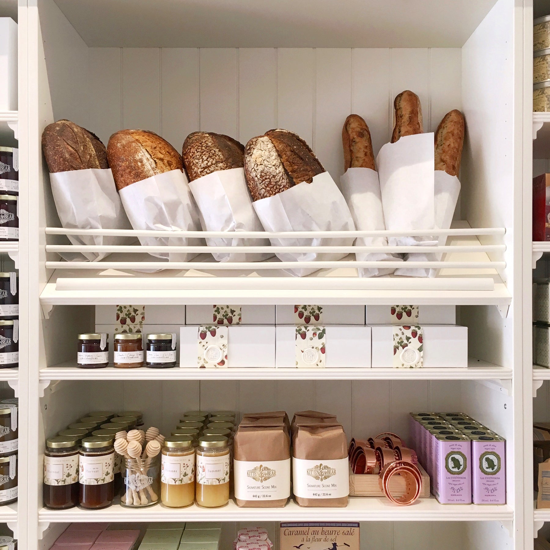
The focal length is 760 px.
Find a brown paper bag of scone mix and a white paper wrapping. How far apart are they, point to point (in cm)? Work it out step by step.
Brown paper bag of scone mix: at (262, 463), depth ~ 153.9 cm
White paper wrapping: at (408, 187), depth ~ 161.8 cm
Gap in the image plane ~ 64.9 cm
Depth gap = 161.8 - 153.9 = 7.9 cm
Distance = sqrt(gap in the image plane**2 + depth gap**2) = sqrt(64.9**2 + 7.9**2) = 65.4 cm
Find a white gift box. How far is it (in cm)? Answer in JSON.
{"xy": [433, 346], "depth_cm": 158.6}
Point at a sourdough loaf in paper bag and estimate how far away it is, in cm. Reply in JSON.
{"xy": [82, 186], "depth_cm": 156.1}
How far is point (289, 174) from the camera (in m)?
1.58
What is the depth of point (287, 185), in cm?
157.2
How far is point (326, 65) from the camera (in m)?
1.85
